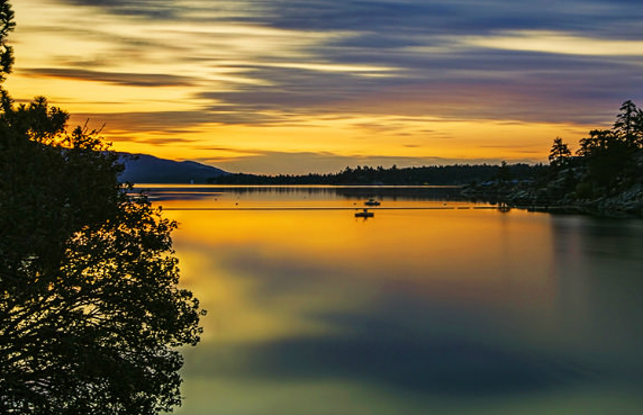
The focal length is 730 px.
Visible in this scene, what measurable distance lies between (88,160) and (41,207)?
6.81 feet

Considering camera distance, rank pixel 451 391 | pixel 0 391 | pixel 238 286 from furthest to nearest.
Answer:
pixel 238 286
pixel 451 391
pixel 0 391

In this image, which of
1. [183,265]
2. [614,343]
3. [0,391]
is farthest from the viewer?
[183,265]

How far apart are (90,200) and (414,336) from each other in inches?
736

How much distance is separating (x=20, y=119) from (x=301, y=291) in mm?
29210

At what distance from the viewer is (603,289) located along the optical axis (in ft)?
142

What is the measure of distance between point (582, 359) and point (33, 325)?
19616 millimetres

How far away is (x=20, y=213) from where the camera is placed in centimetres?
1390

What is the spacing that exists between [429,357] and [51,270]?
16435 mm

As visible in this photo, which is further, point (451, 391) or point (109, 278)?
point (451, 391)

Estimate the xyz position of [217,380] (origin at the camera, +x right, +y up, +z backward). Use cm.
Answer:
(-344, -575, -2479)

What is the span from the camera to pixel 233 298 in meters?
42.4

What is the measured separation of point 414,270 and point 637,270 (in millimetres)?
15731

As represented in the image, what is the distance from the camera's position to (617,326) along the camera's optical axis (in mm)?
32730

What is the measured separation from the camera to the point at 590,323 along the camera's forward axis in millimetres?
33651

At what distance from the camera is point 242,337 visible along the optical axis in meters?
31.6

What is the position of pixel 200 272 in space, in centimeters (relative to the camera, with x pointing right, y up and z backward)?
(-877, -473, -5406)

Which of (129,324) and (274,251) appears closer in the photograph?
(129,324)

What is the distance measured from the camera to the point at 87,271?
16.0m

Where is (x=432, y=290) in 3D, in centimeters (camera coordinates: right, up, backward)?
(667, -500, -4398)

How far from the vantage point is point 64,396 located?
14.9 metres

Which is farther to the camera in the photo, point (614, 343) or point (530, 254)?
point (530, 254)

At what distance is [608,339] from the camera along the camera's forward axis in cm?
3016
